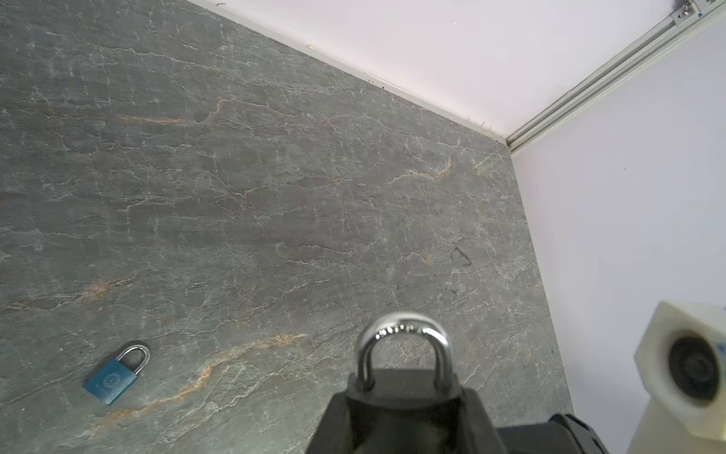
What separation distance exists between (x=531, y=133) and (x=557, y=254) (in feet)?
0.93

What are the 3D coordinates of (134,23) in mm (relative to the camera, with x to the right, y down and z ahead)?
(-263, -221, 399)

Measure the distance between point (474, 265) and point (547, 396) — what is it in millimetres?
249

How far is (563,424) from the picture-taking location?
5.16 inches

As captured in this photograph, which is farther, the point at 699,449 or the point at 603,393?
the point at 603,393

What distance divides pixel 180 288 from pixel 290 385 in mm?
142

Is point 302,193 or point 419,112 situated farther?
point 419,112

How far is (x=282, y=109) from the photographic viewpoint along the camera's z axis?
1.490ft

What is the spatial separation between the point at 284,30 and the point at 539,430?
1.850 ft

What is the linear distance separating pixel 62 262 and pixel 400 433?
335mm

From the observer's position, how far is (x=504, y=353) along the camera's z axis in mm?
490

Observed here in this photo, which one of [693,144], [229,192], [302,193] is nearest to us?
[229,192]

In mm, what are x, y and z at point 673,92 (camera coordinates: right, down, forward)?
(554, -225, 499)

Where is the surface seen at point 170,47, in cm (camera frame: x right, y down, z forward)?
(-23.0, -20.2, 41.0)

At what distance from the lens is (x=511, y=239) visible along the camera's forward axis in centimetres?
60.8

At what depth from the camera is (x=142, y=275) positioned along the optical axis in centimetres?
31.3

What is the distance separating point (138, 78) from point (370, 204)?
299 mm

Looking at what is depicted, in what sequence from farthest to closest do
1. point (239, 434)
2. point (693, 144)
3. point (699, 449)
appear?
1. point (693, 144)
2. point (239, 434)
3. point (699, 449)

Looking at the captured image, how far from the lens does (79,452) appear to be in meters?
0.26

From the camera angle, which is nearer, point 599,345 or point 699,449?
point 699,449

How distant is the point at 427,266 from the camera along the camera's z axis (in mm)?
478

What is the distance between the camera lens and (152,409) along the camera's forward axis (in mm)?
281

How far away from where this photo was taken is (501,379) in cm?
46.7
